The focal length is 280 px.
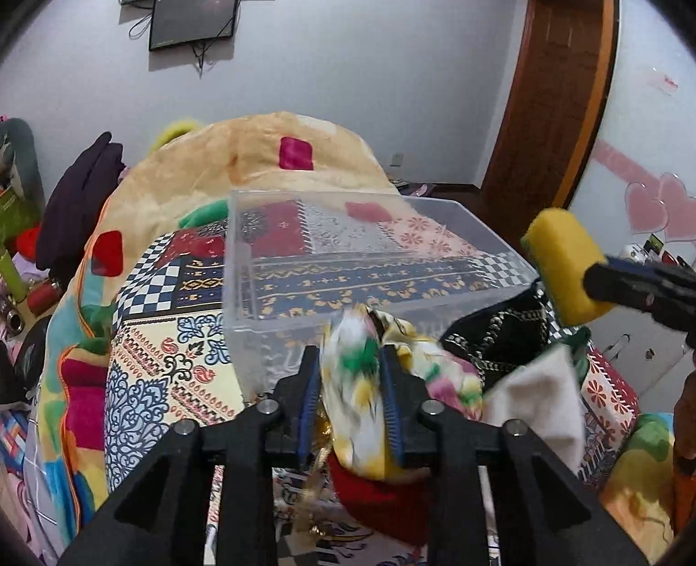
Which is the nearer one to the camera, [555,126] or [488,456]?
[488,456]

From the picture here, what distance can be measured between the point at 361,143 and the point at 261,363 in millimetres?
738

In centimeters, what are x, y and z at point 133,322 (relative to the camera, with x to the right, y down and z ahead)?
(-18.6, 3.4, 18.8)

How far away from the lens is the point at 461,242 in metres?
0.31

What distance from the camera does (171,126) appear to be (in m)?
0.98

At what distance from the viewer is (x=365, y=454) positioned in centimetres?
8.2

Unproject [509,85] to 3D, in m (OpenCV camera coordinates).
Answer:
(1.208, -1.494, 1.433)

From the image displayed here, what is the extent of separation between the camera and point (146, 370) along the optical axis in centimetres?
16.1

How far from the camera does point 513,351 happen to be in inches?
6.58

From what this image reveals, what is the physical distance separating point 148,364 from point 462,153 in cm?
223.1

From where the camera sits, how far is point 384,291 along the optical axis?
0.890ft

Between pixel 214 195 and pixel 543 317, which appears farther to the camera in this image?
pixel 214 195

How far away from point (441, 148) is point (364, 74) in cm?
81.8

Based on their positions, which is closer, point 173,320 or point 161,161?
point 173,320

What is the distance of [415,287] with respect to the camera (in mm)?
283

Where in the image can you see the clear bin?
[352,244]

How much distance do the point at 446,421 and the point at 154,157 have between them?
2.455 ft

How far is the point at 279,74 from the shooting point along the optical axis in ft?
3.44
